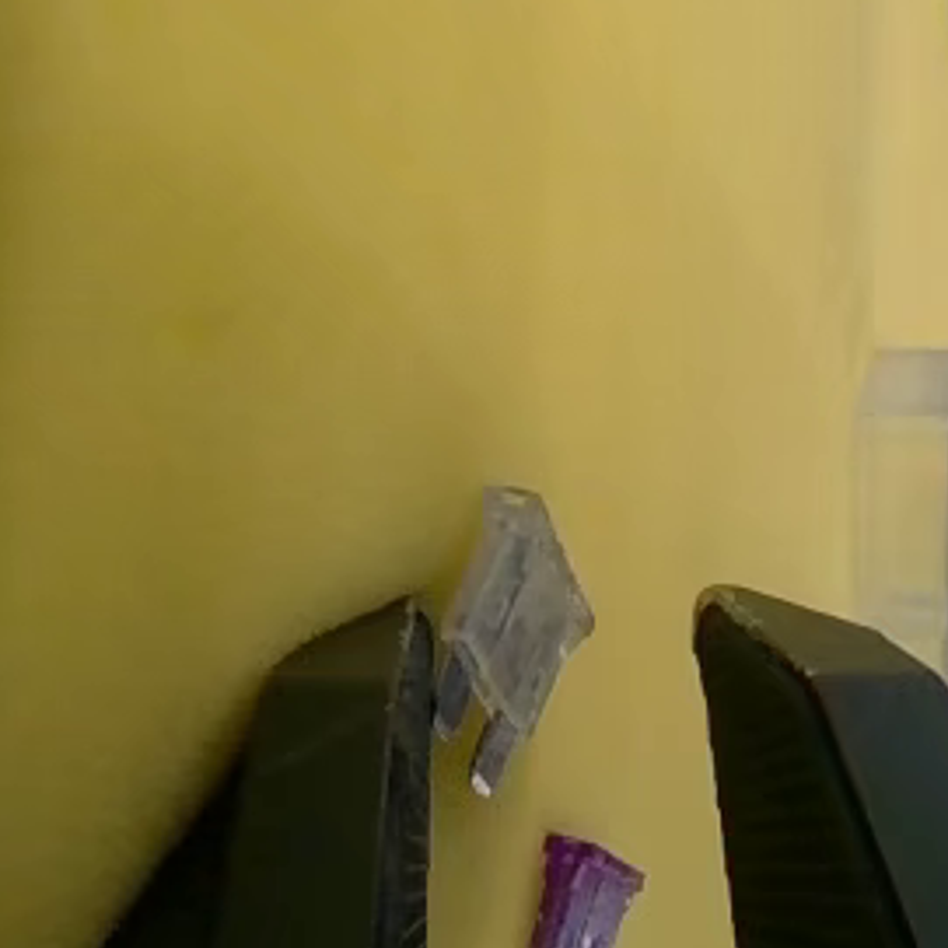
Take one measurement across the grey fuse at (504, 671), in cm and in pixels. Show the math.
True span ≈ 2.2 cm
Edges: (472, 781), (551, 516)
Apparent span = √((551 − 472)² + (781 − 516)²) = 277 px
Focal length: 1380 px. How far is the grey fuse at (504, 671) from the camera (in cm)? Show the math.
Depth = focal length × true span ÷ apparent span = 1380 × 2.2 ÷ 277 = 11.0 cm
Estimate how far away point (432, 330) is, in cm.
10.1
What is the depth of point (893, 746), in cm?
7.0
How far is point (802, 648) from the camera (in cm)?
8.4
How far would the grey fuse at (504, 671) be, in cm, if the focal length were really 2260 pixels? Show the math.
Depth = focal length × true span ÷ apparent span = 2260 × 2.2 ÷ 277 = 17.9 cm
